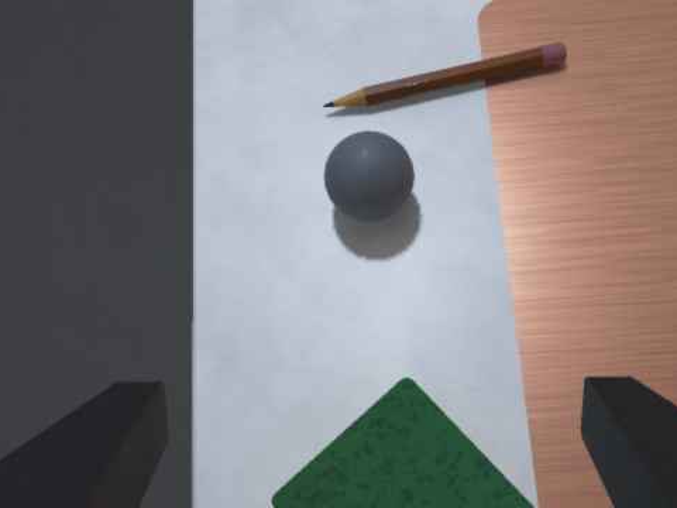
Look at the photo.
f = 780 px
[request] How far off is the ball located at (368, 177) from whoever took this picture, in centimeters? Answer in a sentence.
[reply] From the lens, the ball located at (368, 177) is about 34.6 cm away.
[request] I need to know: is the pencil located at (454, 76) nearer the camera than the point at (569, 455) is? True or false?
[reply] false
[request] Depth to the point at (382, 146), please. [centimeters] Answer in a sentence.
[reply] Seen from the camera, the point at (382, 146) lies at a depth of 35.1 cm.
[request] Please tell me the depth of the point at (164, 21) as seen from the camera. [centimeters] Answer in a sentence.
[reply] In camera coordinates, the point at (164, 21) has a depth of 153.8 cm.
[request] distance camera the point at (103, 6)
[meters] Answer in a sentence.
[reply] In camera coordinates, the point at (103, 6) has a depth of 1.573 m.
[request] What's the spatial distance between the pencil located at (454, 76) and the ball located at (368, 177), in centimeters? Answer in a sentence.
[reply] Taking depth into account, the pencil located at (454, 76) and the ball located at (368, 177) are 9.2 cm apart.
